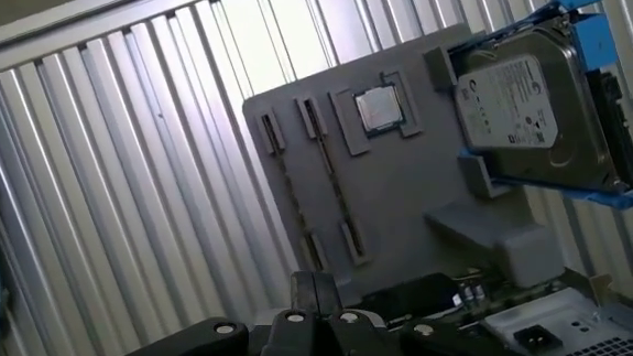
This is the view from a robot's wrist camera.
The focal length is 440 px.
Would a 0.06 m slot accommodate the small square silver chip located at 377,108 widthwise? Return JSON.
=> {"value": true}
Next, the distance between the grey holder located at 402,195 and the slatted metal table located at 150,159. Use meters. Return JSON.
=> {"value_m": 0.218}
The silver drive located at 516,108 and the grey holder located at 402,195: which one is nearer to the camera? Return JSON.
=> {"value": "silver drive"}
